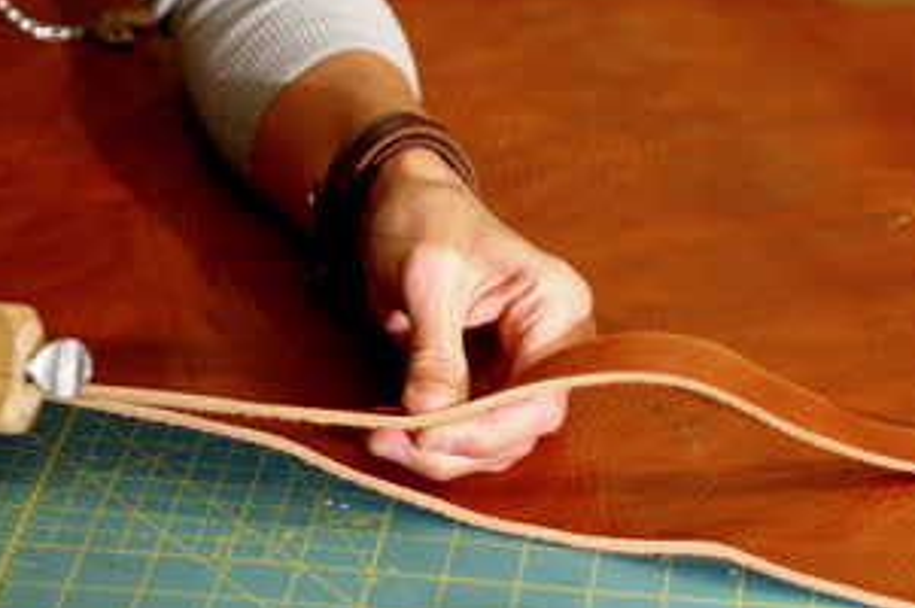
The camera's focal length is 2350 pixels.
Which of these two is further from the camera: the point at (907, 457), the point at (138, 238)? The point at (138, 238).
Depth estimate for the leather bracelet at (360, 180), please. 81 centimeters.
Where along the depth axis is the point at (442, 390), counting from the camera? 72 centimeters.
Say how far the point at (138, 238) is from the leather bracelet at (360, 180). 10 centimeters.
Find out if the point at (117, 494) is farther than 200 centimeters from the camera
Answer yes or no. No.
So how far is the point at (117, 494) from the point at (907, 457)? 25 centimeters.
